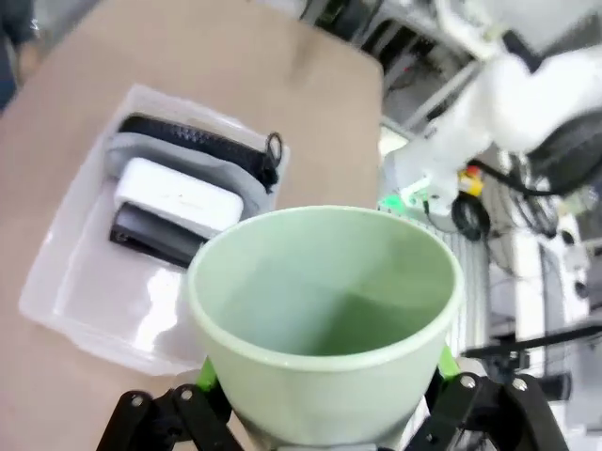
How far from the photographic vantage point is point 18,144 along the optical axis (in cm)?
33.0

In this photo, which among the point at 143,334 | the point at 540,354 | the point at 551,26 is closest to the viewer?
the point at 143,334

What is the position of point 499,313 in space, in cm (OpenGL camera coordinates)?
(50.9, -21.2, -75.7)

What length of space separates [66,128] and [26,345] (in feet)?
0.926

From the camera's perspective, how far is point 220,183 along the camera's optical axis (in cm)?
36.3

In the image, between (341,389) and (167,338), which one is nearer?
(341,389)

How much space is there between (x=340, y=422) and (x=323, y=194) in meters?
0.448

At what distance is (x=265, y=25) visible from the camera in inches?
24.08

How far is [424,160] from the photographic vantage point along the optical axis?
694 millimetres

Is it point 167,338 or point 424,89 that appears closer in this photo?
point 167,338

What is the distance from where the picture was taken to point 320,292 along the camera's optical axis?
0.133 meters

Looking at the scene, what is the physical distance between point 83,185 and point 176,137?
0.371 feet

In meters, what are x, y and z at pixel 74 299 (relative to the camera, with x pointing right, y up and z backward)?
(-0.251, -0.076, -0.314)

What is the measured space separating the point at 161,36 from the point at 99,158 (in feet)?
1.020

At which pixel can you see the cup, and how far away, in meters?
[324,315], 0.136 meters

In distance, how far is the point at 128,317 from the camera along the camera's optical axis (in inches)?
13.22

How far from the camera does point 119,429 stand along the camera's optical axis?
7.4 centimetres

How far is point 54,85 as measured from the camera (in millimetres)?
378
